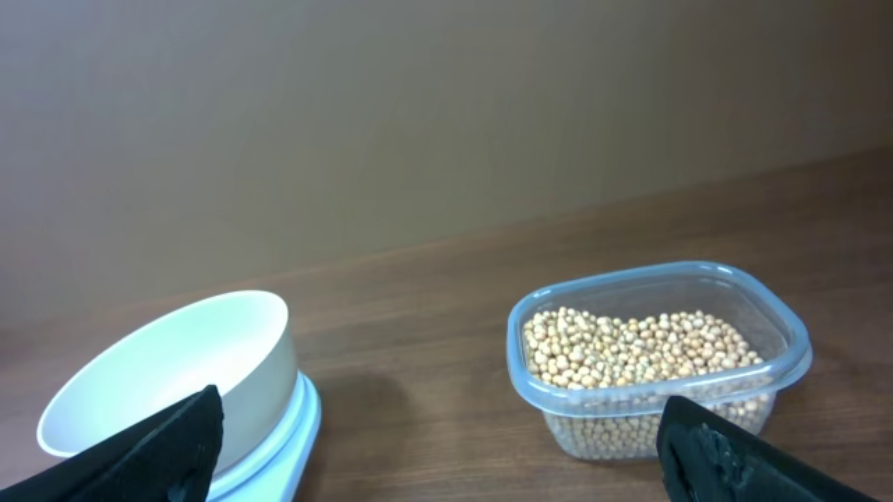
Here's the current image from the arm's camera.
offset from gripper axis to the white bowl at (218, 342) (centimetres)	left 20, down 17
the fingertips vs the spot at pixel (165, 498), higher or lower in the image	higher
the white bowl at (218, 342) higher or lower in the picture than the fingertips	higher
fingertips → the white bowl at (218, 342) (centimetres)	36
